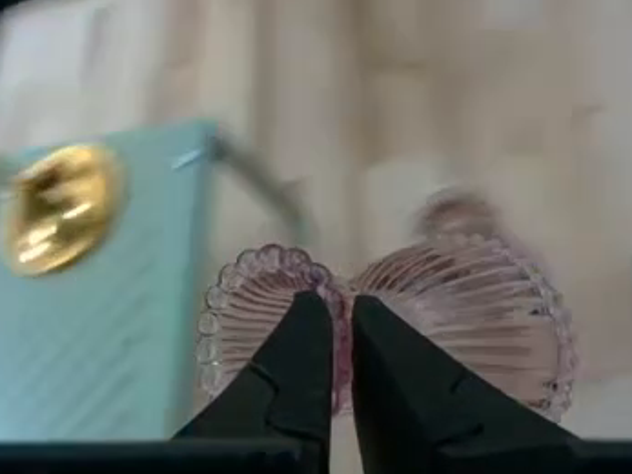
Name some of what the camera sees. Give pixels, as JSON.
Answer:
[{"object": "ribbed pink glass holder", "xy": [463, 321]}]

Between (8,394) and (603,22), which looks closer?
(8,394)

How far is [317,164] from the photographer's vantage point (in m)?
0.41

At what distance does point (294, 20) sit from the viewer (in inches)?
18.44

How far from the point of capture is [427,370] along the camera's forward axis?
3.00 inches

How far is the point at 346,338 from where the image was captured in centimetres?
9.4

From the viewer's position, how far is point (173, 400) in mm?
234

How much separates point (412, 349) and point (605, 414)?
268mm

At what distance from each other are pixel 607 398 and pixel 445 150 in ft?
0.56

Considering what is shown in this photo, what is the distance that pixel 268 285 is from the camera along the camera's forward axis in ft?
0.41

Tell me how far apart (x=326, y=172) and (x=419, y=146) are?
65 mm

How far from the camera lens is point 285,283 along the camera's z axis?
125 mm

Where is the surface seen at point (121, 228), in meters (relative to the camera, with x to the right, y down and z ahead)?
(-0.092, -0.004, 0.273)

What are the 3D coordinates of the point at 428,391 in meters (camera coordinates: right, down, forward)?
(0.013, 0.018, 0.071)

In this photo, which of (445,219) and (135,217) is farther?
(445,219)

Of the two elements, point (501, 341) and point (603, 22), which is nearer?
point (501, 341)

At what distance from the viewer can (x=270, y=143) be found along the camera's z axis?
43.3cm
